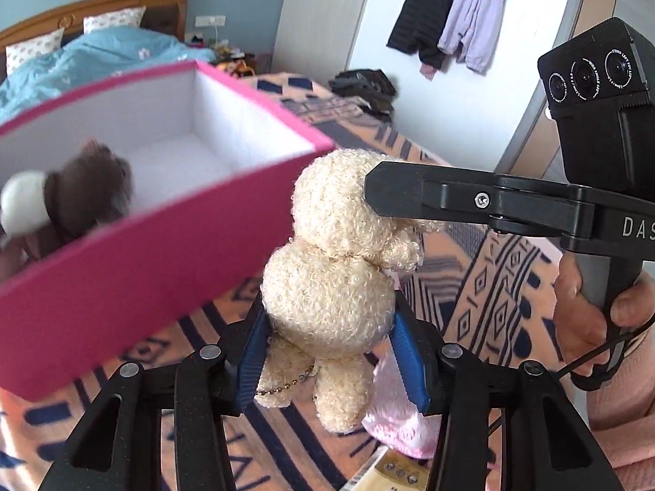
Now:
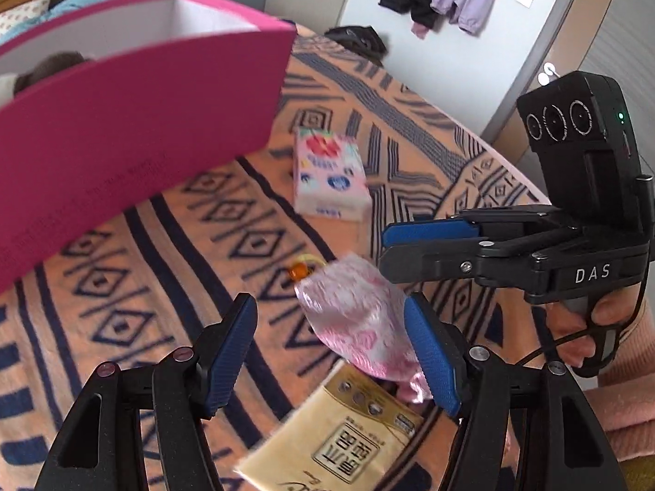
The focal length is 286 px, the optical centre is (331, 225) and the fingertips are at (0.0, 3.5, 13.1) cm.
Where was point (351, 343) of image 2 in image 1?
[395, 436]
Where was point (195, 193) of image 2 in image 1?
[245, 301]
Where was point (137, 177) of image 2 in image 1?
[186, 291]
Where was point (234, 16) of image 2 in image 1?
[265, 112]
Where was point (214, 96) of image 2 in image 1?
[255, 222]
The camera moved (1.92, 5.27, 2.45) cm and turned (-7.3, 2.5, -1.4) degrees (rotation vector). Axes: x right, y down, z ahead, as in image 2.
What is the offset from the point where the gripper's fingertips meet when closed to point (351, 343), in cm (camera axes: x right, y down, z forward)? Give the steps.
Match in image 1: (395, 436)
Lens distortion: too large to triangulate
Depth ~ 11.8 cm
Right of the camera ~ 0.9 cm
Down from the camera ~ 5.2 cm
Offset = (right, down, depth) - fingertips = (0.9, 5.2, 11.8) - (0.0, 3.5, 13.1) = (0.9, 1.7, -1.3) cm
If I closed now, would that point be between the fingertips? maybe
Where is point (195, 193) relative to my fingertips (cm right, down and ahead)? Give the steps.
Match in image 1: (245, 301)
Lens distortion: too large to triangulate
Depth ~ 18.4 cm
Right of the camera ~ -9.6 cm
Down from the camera ~ -2.2 cm
Offset = (right, down, depth) - fingertips = (-9.6, -2.2, 18.4) - (0.0, 3.5, 13.1) = (-9.6, -5.7, 5.3) cm
If I closed now, would that point be between the fingertips? no
